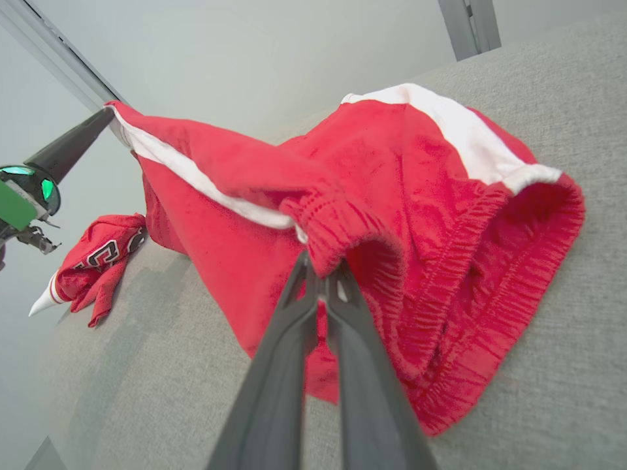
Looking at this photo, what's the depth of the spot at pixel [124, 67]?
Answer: About 910 mm from the camera.
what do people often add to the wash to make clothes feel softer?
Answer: fabric softener
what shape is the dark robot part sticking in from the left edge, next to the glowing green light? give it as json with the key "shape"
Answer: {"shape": "long and tapered"}
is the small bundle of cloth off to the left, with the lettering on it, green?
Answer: no, it's red
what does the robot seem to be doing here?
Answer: it seems to be handling or folding a piece of clothing with two grippers.
